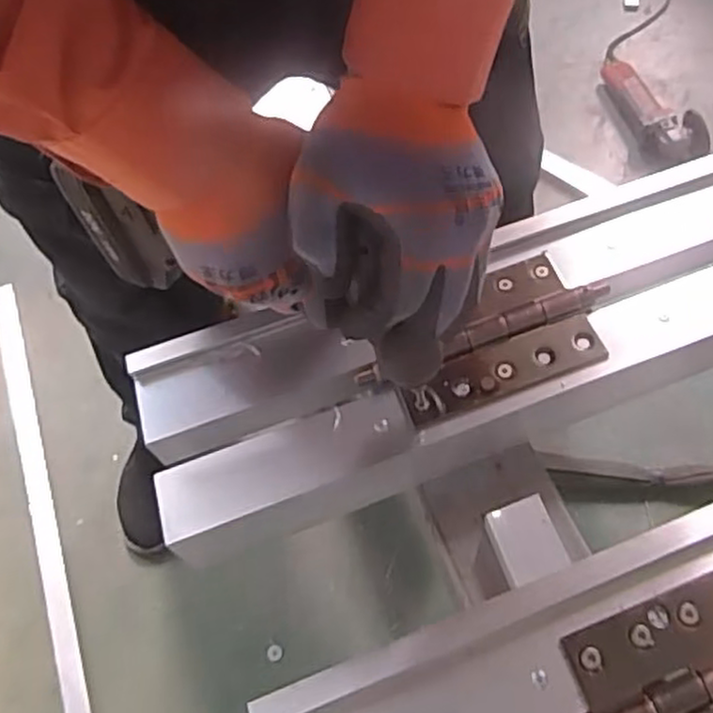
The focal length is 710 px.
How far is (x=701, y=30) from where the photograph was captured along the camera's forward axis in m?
1.566

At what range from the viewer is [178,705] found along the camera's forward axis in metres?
1.005

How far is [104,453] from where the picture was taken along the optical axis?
3.833 ft

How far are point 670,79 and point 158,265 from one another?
4.625 feet

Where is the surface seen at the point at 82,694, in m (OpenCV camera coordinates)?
(-0.346, 0.429, 1.011)

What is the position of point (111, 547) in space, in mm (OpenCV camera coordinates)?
(-345, 267, 1100)

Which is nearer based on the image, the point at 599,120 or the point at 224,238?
the point at 224,238

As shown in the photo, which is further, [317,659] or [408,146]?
[317,659]

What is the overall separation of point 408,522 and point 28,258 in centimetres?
85.8

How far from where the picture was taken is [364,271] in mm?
357

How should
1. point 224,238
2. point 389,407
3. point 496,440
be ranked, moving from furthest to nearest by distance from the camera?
point 496,440, point 389,407, point 224,238

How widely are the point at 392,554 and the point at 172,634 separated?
1.029 feet

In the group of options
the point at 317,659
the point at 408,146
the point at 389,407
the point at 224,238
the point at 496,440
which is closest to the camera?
the point at 408,146

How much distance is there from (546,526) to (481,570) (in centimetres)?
5.6

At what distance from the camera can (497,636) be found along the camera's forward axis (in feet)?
1.414

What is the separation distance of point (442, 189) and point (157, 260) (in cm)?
22.0

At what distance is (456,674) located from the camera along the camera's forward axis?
423 millimetres

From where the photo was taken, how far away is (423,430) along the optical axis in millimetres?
492

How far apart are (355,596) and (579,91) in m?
1.120

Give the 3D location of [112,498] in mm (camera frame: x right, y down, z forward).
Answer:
(-357, 205, 1133)

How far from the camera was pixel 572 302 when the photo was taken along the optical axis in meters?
0.512

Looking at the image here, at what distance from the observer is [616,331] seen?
0.516 m

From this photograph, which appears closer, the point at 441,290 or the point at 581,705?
the point at 441,290
